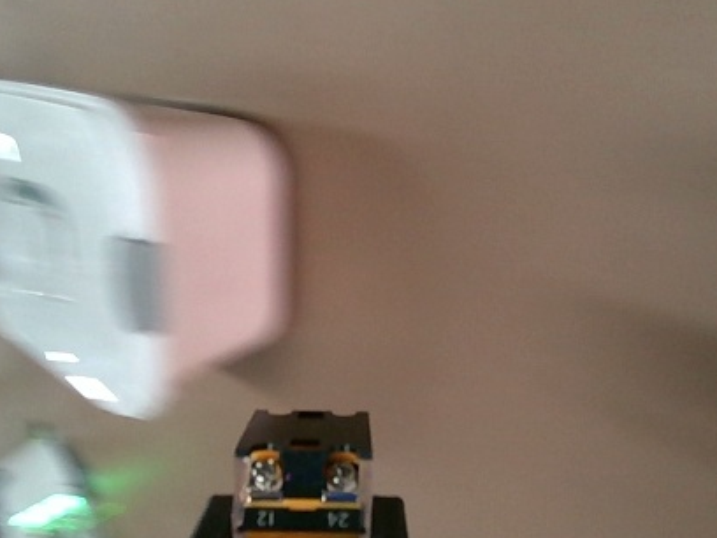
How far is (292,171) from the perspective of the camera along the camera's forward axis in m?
0.540

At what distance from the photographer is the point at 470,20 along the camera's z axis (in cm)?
40.7

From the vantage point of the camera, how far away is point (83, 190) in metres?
0.458

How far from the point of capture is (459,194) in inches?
17.17

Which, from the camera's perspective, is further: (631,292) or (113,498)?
(113,498)

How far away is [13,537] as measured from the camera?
1.009m

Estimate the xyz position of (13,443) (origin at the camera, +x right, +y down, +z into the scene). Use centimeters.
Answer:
(-61.6, 31.1, 119.1)

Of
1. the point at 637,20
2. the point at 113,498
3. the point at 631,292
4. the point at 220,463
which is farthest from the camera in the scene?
the point at 113,498

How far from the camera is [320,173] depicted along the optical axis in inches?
20.40

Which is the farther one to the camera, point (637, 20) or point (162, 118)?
point (162, 118)

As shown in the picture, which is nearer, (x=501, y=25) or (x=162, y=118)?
(x=501, y=25)

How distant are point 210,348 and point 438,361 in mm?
184

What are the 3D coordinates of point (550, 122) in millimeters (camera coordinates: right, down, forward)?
(108, -82, 385)

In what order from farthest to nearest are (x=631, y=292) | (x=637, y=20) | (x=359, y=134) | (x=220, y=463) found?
(x=220, y=463) > (x=359, y=134) > (x=631, y=292) > (x=637, y=20)

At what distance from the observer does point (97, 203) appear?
44.9cm

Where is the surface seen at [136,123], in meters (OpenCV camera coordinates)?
(-0.151, -0.098, 0.462)

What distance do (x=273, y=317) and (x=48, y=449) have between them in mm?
657

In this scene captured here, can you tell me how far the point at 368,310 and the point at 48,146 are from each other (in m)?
0.256

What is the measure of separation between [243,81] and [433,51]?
192mm

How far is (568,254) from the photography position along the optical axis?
15.43 inches

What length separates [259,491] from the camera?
5.37 inches

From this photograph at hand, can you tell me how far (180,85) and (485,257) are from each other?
0.348 metres

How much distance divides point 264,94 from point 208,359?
0.216m
